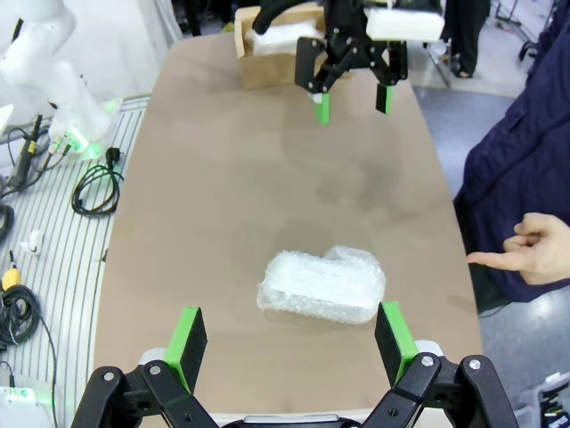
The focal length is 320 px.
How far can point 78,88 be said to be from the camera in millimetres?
670

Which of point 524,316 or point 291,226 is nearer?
point 291,226

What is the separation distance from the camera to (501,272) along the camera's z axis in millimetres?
543

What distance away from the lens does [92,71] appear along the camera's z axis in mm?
1697

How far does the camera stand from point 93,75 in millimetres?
1724

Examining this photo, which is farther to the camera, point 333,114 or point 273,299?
point 333,114

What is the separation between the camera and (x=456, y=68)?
201.2 cm

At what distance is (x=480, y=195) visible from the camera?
57.5 cm

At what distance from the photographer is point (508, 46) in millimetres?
2315

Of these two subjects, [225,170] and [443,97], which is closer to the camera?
[225,170]

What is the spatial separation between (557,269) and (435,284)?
0.632 ft

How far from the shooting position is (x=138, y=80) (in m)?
1.834

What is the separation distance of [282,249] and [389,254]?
163mm

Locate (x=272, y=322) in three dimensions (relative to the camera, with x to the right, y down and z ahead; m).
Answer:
(-0.018, 0.142, 0.439)

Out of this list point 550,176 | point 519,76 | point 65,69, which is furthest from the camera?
point 519,76

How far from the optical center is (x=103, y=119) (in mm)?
794

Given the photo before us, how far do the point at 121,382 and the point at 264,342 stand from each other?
36.3cm

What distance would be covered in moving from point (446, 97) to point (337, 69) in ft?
6.527

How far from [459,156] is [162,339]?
179.7 cm

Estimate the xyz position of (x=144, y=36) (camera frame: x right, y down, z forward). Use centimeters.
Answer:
(-80.7, -106.1, 153.5)

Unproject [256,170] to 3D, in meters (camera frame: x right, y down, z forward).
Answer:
(-0.050, -0.087, 0.561)

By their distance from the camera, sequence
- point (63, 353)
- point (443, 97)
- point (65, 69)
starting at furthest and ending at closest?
point (443, 97) > point (65, 69) > point (63, 353)

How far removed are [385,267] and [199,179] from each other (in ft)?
1.135
